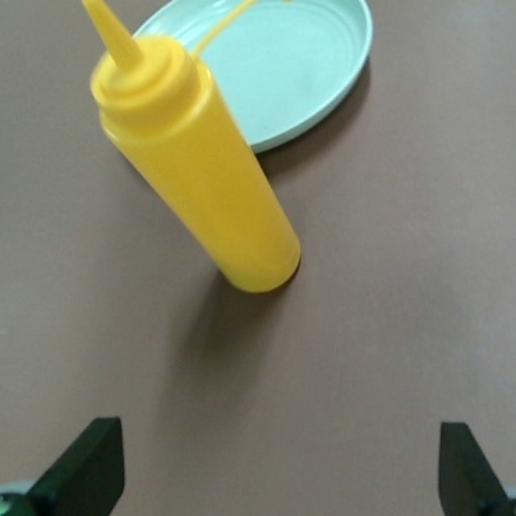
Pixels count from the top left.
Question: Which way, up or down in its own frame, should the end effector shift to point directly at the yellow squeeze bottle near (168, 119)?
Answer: Up

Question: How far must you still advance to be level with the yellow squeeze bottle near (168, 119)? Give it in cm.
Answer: 4.9 cm

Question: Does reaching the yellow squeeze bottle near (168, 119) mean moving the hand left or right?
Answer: Left

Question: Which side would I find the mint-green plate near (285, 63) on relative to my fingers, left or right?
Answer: Left

